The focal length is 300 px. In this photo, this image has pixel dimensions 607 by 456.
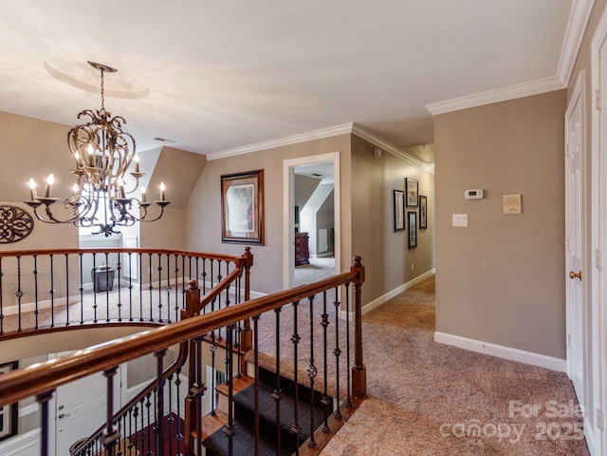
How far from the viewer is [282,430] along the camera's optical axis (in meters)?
2.19

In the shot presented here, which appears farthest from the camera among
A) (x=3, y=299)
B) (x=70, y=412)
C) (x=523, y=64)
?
(x=70, y=412)

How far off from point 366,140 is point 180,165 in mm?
3110

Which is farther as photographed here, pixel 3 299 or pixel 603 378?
pixel 3 299

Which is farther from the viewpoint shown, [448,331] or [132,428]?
[132,428]

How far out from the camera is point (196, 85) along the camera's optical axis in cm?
261

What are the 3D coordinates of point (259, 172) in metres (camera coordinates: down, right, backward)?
(-0.84, -0.66, -4.56)

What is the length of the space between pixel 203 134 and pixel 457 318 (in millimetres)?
3729

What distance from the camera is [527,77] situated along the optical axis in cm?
245

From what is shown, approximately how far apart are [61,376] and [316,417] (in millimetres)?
2041

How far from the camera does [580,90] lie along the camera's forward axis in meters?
1.80

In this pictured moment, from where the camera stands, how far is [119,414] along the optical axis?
2.39 m

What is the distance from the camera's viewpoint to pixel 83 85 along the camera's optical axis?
2.67 metres

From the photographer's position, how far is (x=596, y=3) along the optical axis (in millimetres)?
1514

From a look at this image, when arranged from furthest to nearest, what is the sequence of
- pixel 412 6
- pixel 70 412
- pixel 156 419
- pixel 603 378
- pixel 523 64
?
pixel 70 412 > pixel 523 64 > pixel 412 6 > pixel 603 378 > pixel 156 419

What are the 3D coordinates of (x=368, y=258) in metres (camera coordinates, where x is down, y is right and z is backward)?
(0.41, 0.86, -4.00)

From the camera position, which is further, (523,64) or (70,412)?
(70,412)

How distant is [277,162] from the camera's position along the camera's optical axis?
14.4ft

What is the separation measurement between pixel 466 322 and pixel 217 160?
4340 mm

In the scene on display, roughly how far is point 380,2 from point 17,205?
468 centimetres

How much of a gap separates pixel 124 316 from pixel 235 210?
213cm

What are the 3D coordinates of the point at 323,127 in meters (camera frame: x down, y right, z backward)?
(-1.24, 0.25, -3.75)

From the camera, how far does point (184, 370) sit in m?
5.45
